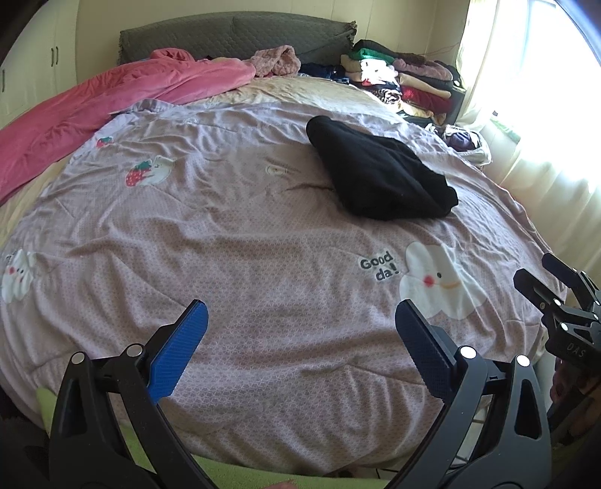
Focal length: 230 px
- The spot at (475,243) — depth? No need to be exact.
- 29 cm
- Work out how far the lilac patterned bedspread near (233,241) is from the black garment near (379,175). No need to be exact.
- 19 cm
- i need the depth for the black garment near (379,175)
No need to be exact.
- 27 cm
